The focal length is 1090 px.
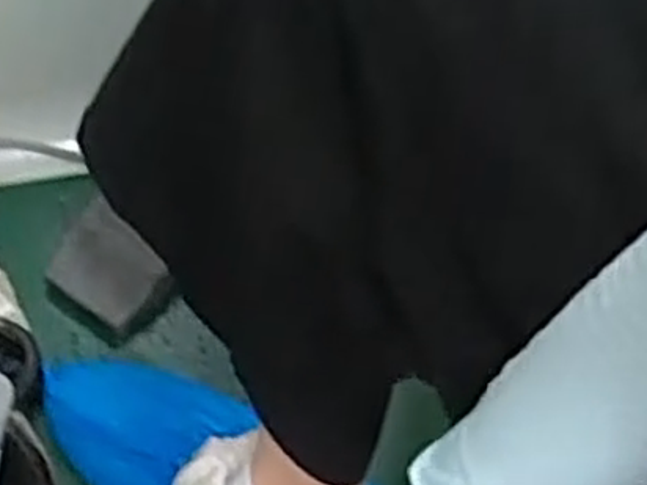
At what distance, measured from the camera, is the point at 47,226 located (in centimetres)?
77.4

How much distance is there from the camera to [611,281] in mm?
403

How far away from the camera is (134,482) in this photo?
66.1cm

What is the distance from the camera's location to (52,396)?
2.268 feet

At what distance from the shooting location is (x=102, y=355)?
0.750m

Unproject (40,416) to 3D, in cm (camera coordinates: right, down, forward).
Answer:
(-18.5, 11.4, 68.9)

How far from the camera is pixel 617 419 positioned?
1.319ft

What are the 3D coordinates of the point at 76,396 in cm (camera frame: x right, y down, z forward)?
(-16.1, 10.1, 69.3)

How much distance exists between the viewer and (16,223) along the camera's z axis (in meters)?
0.769

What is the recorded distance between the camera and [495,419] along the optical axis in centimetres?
42.4

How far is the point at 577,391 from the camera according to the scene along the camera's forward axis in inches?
15.78
